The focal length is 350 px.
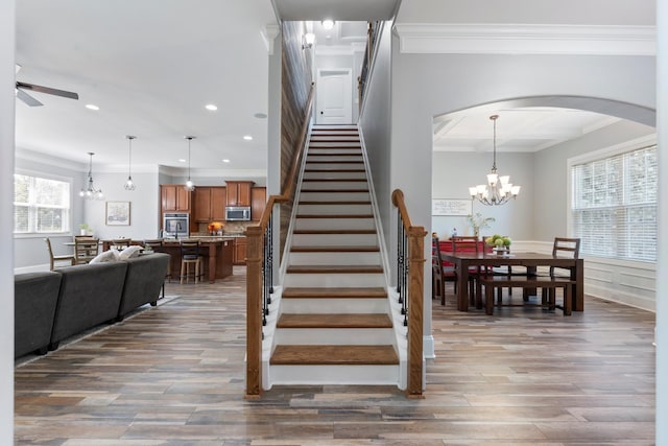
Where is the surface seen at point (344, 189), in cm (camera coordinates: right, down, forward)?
(15, -46, 474)

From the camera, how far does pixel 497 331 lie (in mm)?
3748

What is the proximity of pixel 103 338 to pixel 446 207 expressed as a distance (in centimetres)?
653

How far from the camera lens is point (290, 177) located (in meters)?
3.40

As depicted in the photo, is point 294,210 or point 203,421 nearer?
point 203,421

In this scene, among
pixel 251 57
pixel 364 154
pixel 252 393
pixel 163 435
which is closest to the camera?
pixel 163 435

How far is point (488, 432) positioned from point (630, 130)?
5.43 m

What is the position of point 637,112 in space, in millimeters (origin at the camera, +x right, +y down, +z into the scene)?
(2824, -1030, 3227)

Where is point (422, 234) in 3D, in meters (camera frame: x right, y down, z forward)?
(0.59, 0.08, 2.33)

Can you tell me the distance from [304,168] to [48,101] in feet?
12.0

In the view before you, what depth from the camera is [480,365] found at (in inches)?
112

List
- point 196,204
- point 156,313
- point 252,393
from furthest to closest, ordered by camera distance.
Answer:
point 196,204 → point 156,313 → point 252,393

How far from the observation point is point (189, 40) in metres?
3.36

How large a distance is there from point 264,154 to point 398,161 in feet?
19.6

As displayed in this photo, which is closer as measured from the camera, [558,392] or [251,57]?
[558,392]

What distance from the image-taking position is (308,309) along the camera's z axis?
9.76ft

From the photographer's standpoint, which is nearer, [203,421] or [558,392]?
[203,421]

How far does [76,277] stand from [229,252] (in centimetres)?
443

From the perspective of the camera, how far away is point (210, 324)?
13.1ft

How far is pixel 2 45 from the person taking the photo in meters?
0.56

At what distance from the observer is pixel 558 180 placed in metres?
6.79

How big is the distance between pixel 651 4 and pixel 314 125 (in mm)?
5789

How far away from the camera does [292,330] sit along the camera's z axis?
2715mm
